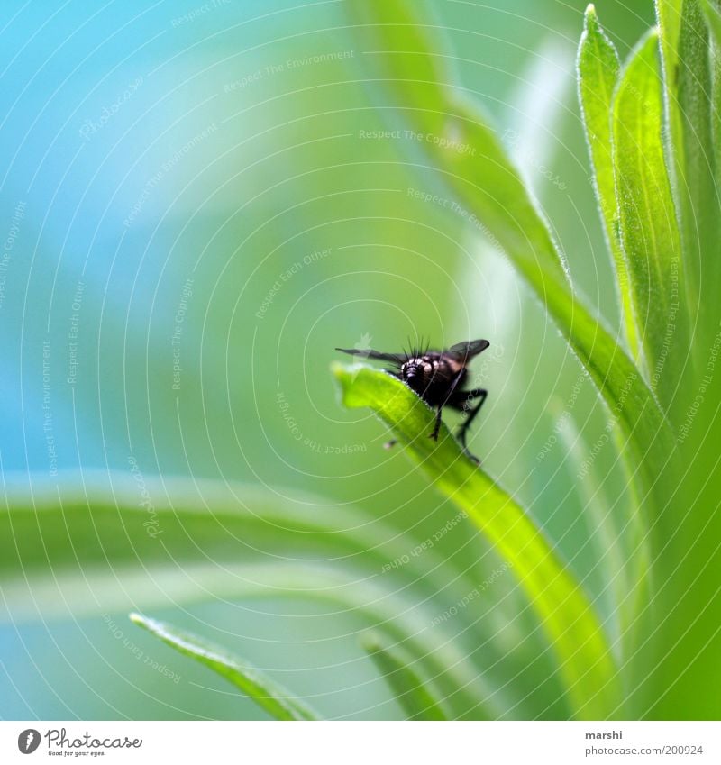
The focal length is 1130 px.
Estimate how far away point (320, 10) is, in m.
0.10
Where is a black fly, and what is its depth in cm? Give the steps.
Pixel: (438, 379)
Opposite edges: (335, 349), (481, 405)
Size in pixels = √((481 − 335)² + (405 − 349)²) = 156 px
Physical size ≈ 1.2 cm
Depth = focal length × physical size / size in pixels = 1130 × 1.2 / 156 = 8.7 cm
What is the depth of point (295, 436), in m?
0.11
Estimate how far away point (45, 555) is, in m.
0.09
